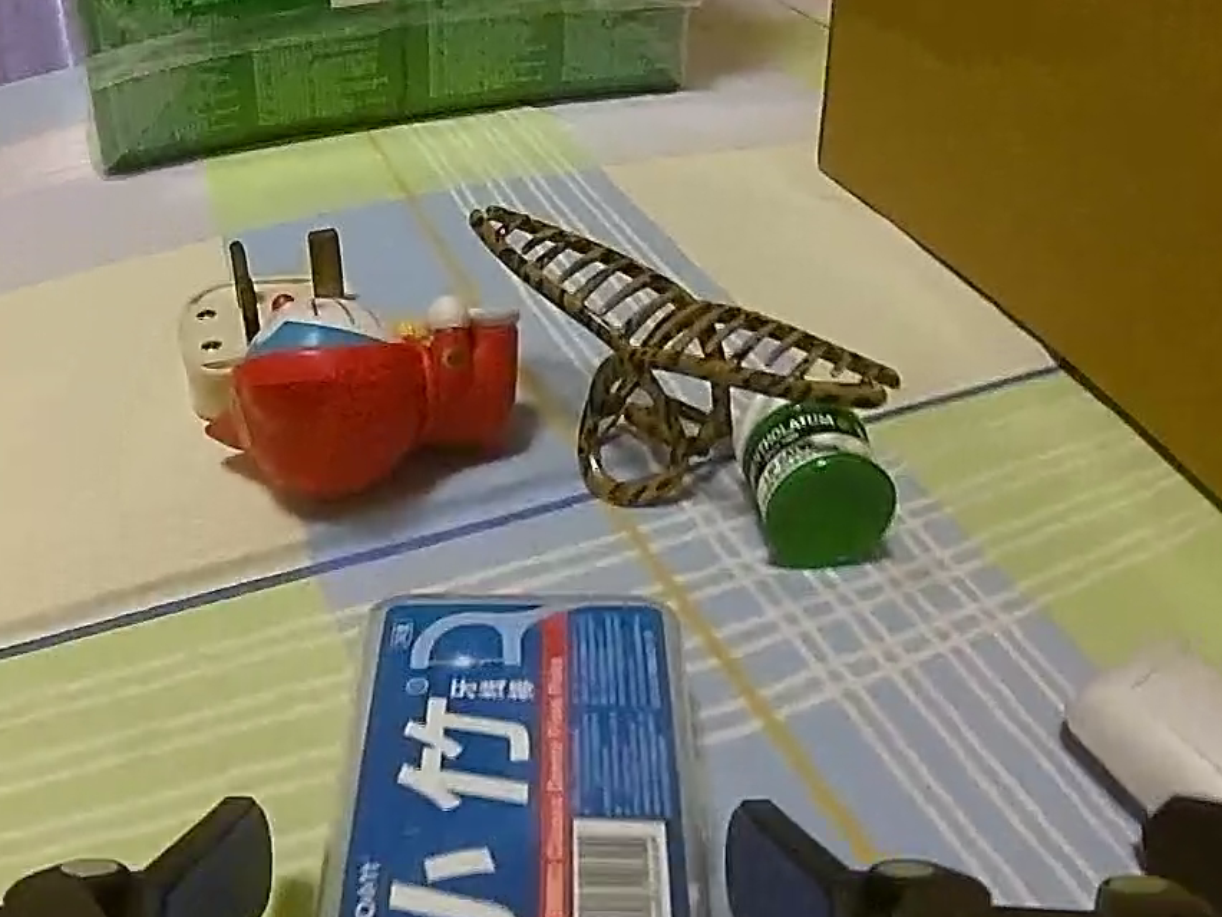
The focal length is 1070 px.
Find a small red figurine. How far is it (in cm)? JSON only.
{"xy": [332, 395], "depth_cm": 22.4}
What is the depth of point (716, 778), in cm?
19.3
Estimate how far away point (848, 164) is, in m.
0.375
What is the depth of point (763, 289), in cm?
32.5
